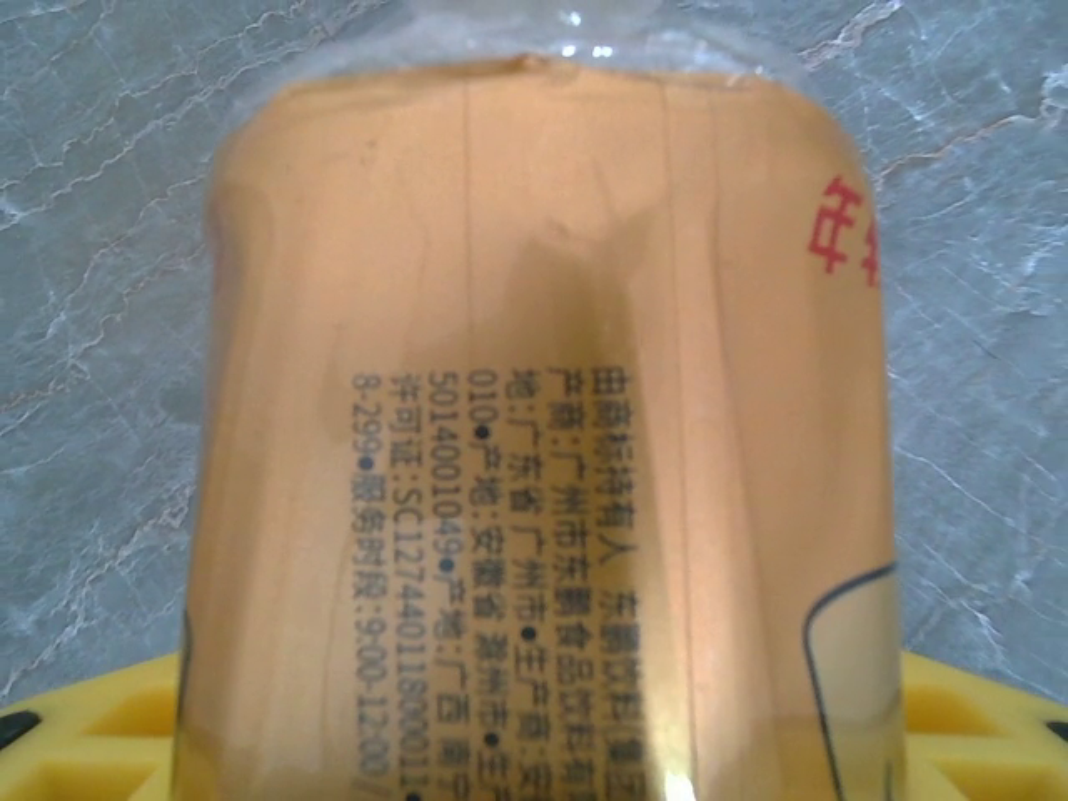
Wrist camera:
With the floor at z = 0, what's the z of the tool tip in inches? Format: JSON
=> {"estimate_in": 2.5}
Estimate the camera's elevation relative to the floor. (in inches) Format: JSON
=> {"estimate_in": 6.2}
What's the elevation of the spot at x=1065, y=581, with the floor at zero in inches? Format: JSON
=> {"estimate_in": 0.0}
